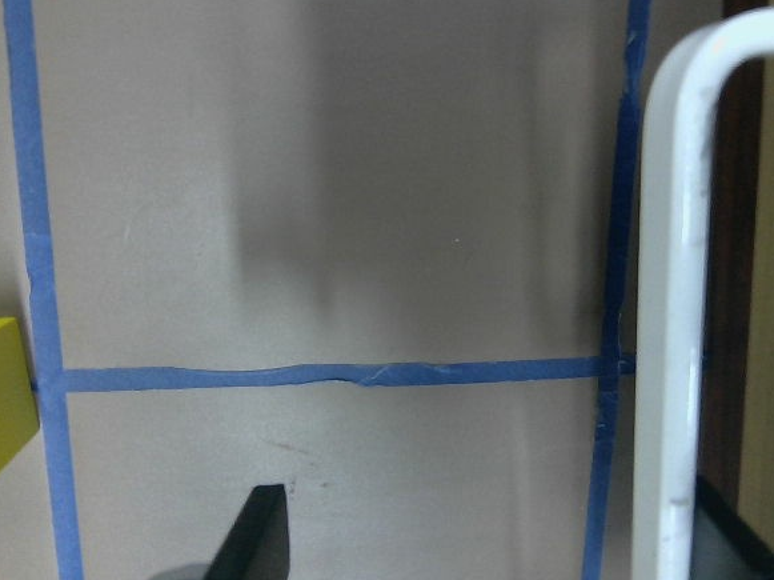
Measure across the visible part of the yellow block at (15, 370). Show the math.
Real span ≈ 5.0 cm
Endpoints: (15, 323), (15, 454)
Span in pixels = 454 - 323 = 131 px
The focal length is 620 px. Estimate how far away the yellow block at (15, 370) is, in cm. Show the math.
Distance from the camera = focal length × real span / span in pixels = 620 × 5.0 / 131 = 23.7 cm
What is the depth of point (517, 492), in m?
0.30
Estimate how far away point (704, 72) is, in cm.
15.0
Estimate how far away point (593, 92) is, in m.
0.27
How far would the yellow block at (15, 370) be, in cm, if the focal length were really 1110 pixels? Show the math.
Distance from the camera = focal length × real span / span in pixels = 1110 × 5.0 / 131 = 42.4 cm
